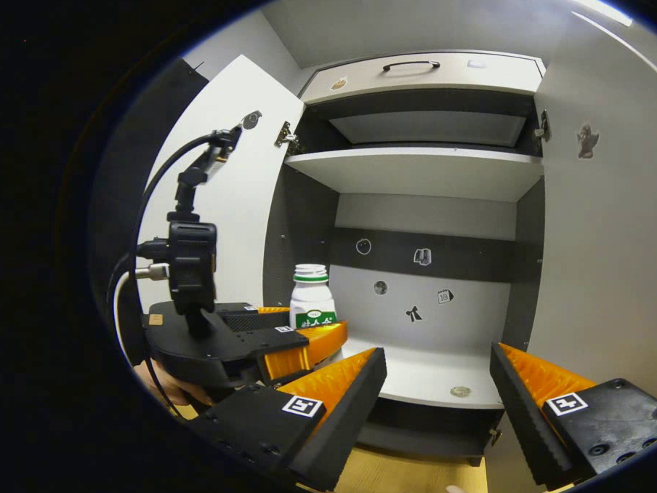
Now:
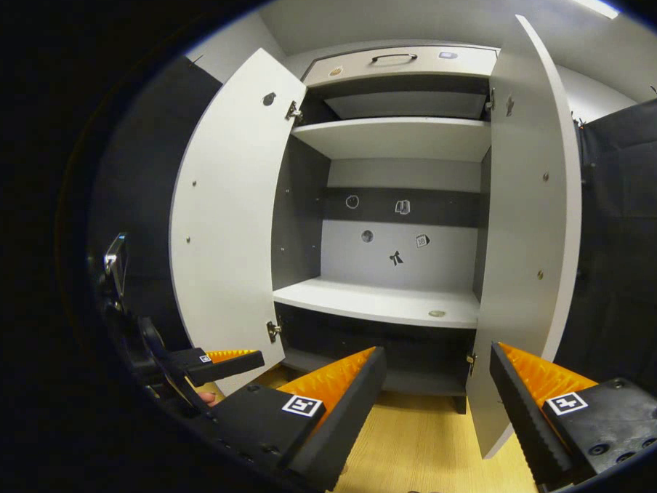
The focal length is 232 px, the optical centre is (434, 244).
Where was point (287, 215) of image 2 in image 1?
[283, 264]
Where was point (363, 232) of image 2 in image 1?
[376, 282]
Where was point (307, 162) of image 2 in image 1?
[307, 197]
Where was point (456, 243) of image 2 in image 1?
[484, 301]
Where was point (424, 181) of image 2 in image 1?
[449, 224]
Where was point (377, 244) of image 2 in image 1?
[392, 297]
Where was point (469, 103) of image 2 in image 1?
[504, 128]
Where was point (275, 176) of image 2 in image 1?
[264, 219]
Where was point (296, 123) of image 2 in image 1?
[291, 150]
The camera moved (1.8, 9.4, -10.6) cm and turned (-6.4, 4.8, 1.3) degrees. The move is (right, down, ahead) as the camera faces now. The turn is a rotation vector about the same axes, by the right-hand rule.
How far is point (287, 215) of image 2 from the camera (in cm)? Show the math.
Match in image 1: (283, 264)
Lens distortion: too large to triangulate
Estimated depth: about 49.3 cm
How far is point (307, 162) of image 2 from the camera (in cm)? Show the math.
Match in image 1: (307, 197)
Lens distortion: too large to triangulate
Estimated depth: about 54.1 cm
